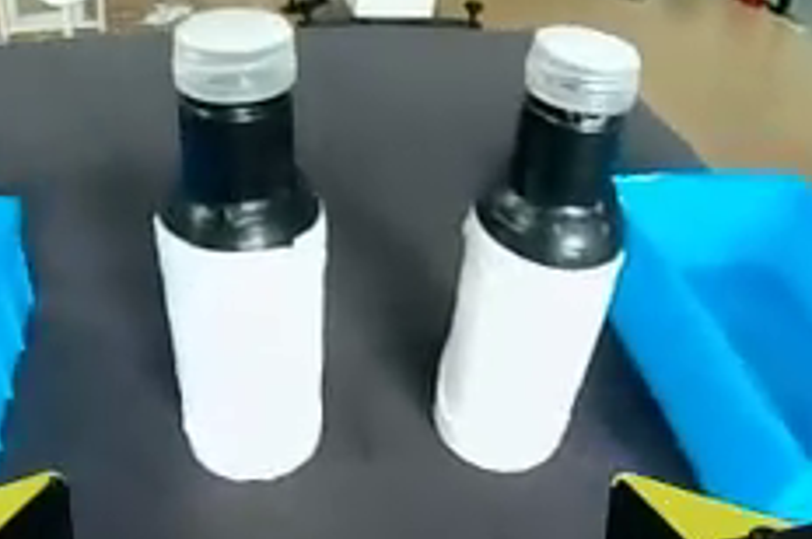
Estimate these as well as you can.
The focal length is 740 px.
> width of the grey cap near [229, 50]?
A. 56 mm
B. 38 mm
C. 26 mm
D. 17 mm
B
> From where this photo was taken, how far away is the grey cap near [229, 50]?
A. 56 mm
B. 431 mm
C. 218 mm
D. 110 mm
C
